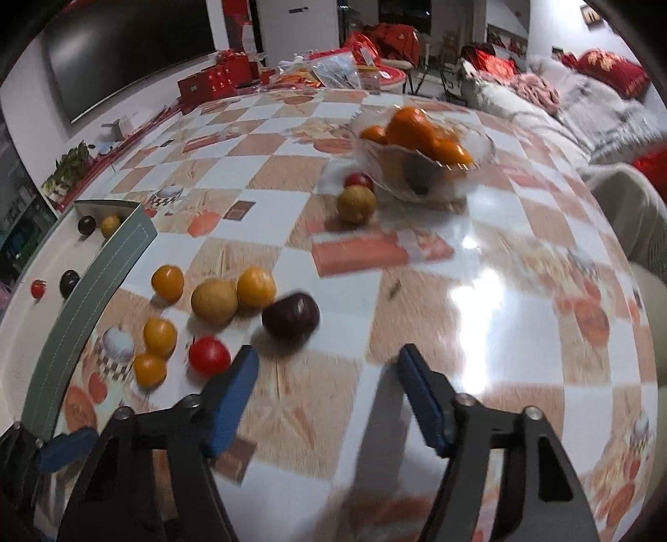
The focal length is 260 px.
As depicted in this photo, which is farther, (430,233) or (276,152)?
(276,152)

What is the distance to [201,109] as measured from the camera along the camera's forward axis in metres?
0.421

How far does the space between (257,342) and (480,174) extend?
0.186 meters

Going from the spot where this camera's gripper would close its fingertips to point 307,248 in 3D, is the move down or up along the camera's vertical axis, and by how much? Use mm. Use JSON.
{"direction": "up", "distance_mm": 61}

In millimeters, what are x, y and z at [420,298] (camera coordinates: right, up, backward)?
(53, -8, -140)

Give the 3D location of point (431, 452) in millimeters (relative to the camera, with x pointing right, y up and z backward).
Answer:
(49, -78, -94)

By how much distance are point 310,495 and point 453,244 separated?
17.3 cm

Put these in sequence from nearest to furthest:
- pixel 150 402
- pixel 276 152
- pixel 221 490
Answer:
pixel 221 490 → pixel 150 402 → pixel 276 152

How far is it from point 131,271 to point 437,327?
23.0cm

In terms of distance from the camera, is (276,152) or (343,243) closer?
(343,243)

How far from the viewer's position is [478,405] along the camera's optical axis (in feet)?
0.212

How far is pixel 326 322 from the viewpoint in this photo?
136mm

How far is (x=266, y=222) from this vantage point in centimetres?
18.5

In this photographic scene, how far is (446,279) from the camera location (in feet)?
0.481

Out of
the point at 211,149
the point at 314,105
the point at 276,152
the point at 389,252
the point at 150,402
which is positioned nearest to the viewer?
the point at 150,402

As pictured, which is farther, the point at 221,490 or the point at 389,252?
the point at 389,252

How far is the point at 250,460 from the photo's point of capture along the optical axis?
0.097 meters

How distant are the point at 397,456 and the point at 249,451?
0.069m

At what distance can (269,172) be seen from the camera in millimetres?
226

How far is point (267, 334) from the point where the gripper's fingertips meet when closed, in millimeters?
35

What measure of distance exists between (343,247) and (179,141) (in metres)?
0.369

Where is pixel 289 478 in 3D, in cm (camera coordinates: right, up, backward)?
(-1.7, -8.8, -9.2)

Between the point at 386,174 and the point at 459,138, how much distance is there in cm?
9.0

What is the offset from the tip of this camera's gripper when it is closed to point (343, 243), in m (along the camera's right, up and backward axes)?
(0.009, 0.064, -0.038)

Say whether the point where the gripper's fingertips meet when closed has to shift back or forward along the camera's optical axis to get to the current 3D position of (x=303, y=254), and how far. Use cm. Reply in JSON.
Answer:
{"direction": "forward", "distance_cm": 3.5}

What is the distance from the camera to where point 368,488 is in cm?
8.7

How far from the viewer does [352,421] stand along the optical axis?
0.349ft
